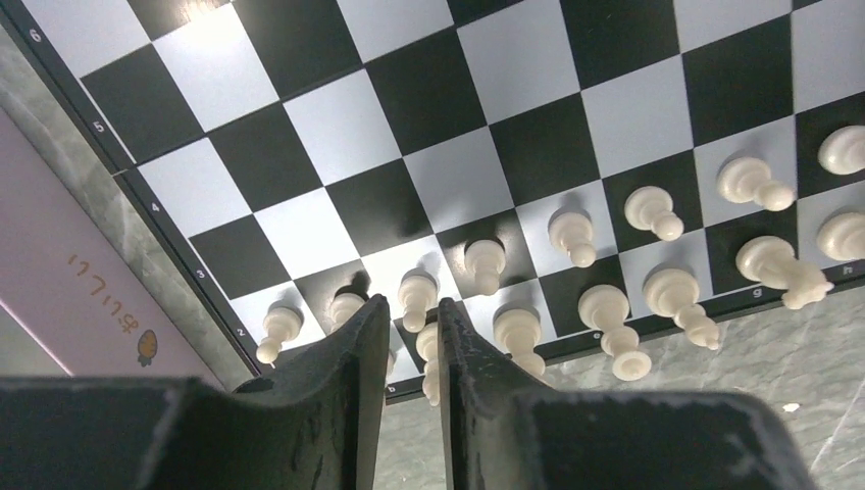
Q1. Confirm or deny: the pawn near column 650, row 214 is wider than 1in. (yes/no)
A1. no

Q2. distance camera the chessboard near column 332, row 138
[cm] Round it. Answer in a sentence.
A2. The chessboard near column 332, row 138 has a depth from the camera of 15cm.

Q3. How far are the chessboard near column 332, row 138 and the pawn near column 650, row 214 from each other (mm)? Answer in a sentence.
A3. Measured in 3D, the distance from the chessboard near column 332, row 138 to the pawn near column 650, row 214 is 114mm.

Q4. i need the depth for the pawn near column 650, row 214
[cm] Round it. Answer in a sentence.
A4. The pawn near column 650, row 214 lies at roughly 15cm from the camera.

